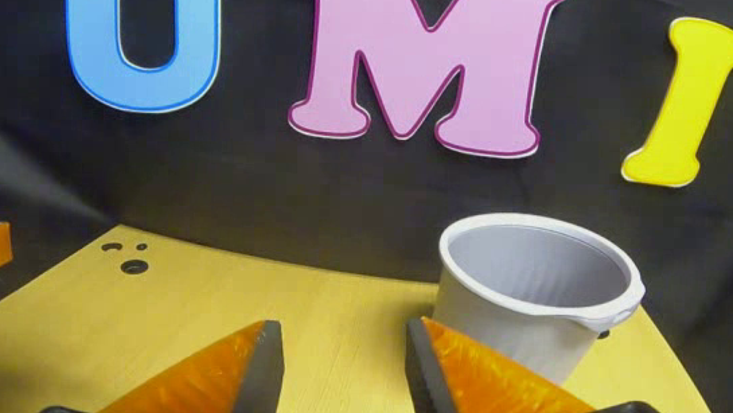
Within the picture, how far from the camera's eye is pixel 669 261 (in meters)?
0.664

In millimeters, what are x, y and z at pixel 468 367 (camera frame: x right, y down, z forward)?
(32, 59, 126)

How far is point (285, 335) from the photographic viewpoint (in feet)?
1.980

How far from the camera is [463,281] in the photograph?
0.397 metres

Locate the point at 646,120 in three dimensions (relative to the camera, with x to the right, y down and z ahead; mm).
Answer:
(426, -128, 540)

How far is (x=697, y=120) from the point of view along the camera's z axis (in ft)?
1.699

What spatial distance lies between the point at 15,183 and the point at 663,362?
4.126 feet

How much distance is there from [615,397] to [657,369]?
10.8 cm

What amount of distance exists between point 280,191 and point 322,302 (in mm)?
217

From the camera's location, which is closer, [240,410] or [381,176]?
[240,410]

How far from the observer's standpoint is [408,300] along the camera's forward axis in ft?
2.350

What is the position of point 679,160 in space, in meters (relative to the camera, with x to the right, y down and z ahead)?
(0.511, -0.059, 0.561)

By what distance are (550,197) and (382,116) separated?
30.1cm

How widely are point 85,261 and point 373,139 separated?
0.596 meters

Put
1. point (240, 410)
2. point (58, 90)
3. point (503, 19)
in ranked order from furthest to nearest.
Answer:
point (58, 90) > point (503, 19) > point (240, 410)

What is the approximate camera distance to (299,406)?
47.4cm

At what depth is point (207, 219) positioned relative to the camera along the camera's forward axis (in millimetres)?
744

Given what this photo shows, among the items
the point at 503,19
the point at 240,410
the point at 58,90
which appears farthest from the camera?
the point at 58,90

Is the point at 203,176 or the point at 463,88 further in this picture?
the point at 203,176

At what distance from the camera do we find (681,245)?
0.643 meters

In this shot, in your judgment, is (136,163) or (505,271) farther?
(136,163)

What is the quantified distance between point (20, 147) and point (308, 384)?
776 mm

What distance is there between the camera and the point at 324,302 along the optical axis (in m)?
0.695
